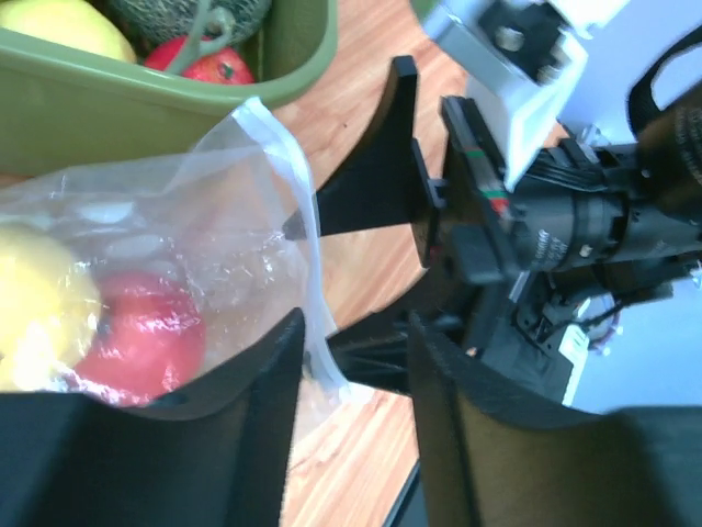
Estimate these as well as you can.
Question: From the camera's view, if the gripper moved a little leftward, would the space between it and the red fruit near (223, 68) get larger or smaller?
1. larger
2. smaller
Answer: 2.

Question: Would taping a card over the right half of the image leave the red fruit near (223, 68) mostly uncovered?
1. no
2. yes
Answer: 2.

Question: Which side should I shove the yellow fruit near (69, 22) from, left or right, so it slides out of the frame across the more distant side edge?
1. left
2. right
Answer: 1.

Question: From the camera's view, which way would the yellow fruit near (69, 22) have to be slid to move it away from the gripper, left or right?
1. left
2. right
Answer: 1.

